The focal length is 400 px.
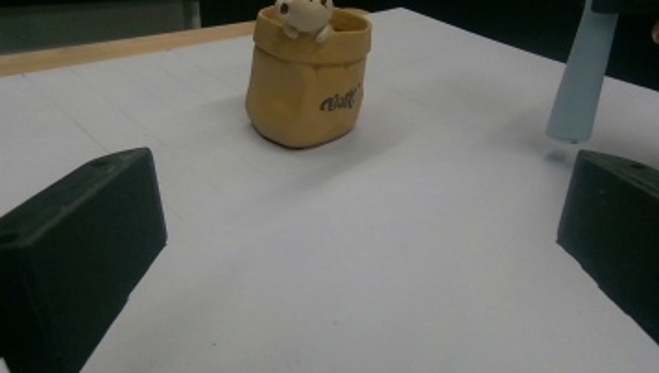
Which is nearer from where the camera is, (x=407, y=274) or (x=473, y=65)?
(x=407, y=274)

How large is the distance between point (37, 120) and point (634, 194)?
320mm

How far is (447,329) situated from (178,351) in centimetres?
11.1

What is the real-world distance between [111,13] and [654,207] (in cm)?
186.7

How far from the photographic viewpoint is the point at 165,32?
1.722 meters

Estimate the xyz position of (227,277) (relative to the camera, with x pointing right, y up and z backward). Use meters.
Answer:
(-0.046, -0.042, -0.183)

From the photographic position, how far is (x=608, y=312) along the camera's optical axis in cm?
19.0

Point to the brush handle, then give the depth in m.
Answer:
[580,82], 0.264 m

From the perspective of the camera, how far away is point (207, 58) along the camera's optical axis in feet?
1.283

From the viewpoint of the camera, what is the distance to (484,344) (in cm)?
16.9

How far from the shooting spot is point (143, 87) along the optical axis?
0.325 metres

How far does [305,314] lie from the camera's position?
0.172 meters

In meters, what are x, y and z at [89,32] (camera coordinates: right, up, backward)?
(-0.905, 0.582, -1.535)

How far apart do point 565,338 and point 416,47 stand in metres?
0.406

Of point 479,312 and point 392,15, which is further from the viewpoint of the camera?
point 392,15

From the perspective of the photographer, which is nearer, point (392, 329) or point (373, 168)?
point (392, 329)

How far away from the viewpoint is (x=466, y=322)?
0.581 feet

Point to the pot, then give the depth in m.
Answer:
(307, 78), 0.247 m

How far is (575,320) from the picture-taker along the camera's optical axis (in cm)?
18.4
